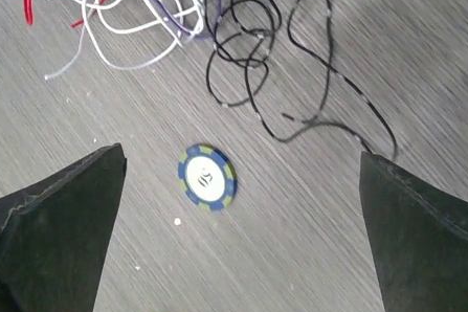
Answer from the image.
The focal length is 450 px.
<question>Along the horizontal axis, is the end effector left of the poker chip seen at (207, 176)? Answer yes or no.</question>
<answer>No.</answer>
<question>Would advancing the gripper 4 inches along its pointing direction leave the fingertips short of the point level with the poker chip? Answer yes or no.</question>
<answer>No.</answer>
